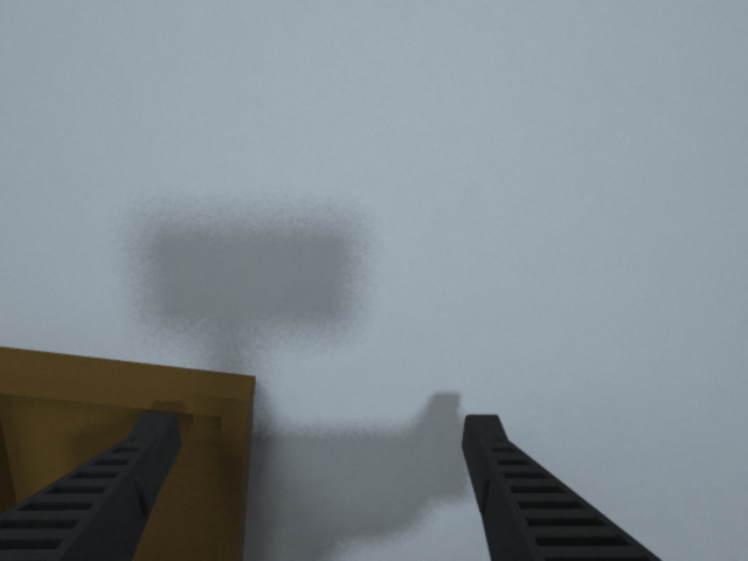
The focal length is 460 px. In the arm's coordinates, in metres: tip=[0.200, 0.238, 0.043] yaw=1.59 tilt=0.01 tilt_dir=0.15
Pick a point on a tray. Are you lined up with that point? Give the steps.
Tray: at (89, 429)
Spot straight below the gripper: (328, 378)
Error right in the image ≈ -0.083 m
Error up in the image ≈ -0.020 m
Image right, in the arm's axes = (cos(yaw), sin(yaw)) = (cos(1.59), sin(1.59)) = (-0.019, 1.000)
Image up, in the arm's axes = (-sin(yaw), cos(yaw)) = (-1.000, -0.019)
Move = error right · image right + error up · image up = -0.083 · (-0.019, 1.000) + (-0.020) · (-1.000, -0.019) = (0.022, -0.083) m
Target = tip + move = (0.200, 0.238) + (0.022, -0.083) = (0.222, 0.155) m
Length of the move = √(0.022² + (-0.083)²) = 0.086 m
Lined up (within 0.02 m)? 0.086 ≥ 0.02, so no
